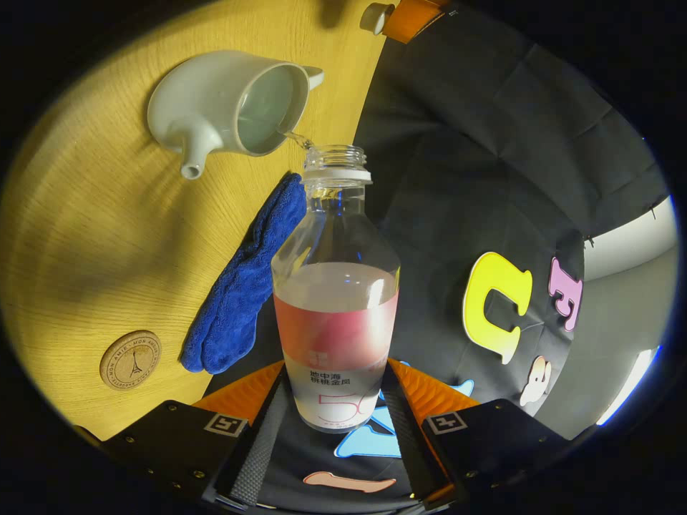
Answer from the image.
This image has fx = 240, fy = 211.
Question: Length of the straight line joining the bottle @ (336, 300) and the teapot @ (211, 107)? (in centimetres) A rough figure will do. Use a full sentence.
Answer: As the crow flies, the bottle @ (336, 300) to the teapot @ (211, 107) is 10cm.

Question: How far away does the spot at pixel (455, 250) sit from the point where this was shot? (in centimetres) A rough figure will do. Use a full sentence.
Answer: The distance from the camera to the spot at pixel (455, 250) is 59cm.

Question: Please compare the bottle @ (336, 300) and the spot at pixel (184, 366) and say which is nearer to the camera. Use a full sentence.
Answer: Looking at the bottle @ (336, 300) and the spot at pixel (184, 366), the camera sits closer to the bottle @ (336, 300).

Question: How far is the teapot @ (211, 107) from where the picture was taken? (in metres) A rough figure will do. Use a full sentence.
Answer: The teapot @ (211, 107) lies at roughly 0.06m from the camera.

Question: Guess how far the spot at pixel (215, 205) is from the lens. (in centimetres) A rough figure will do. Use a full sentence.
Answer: The depth of the spot at pixel (215, 205) is 19cm.

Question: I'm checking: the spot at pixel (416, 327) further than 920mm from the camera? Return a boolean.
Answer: False

